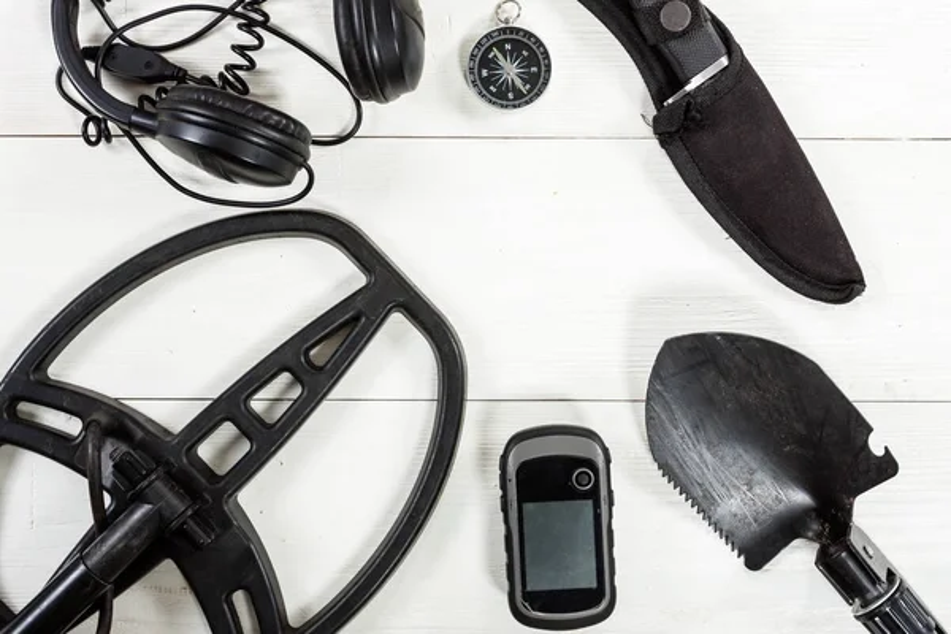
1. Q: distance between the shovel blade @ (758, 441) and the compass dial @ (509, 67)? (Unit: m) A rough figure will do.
0.24
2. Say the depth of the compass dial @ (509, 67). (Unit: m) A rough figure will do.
0.82
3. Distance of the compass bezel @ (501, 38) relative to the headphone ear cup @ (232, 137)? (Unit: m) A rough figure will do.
0.16
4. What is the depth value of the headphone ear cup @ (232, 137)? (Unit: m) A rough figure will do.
0.75
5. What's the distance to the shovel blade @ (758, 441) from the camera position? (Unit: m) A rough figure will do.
0.81
